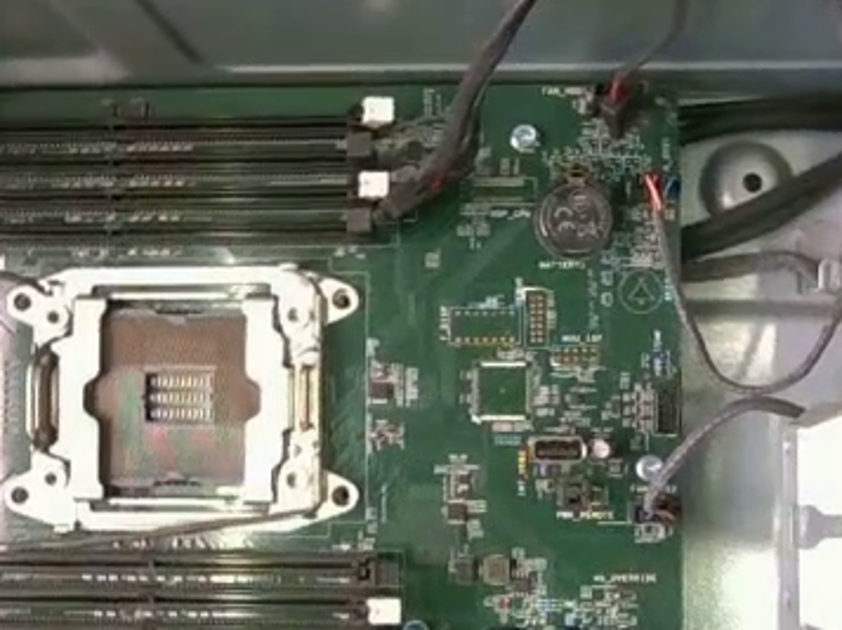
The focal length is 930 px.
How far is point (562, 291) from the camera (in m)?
0.268
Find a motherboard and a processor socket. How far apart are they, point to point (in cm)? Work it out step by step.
Motherboard: at (159, 458), depth ≈ 26.6 cm
Processor socket: at (175, 376), depth ≈ 26.7 cm
Difference in the image plane ≈ 2.4 cm
Depth difference = 26.7 − 26.6 = 0.1 cm
Total distance = √(difference in the image plane² + depth difference²) = √(2.4² + 0.1²) = 2.4 cm
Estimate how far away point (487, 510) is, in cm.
26.6
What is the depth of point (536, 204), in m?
0.268
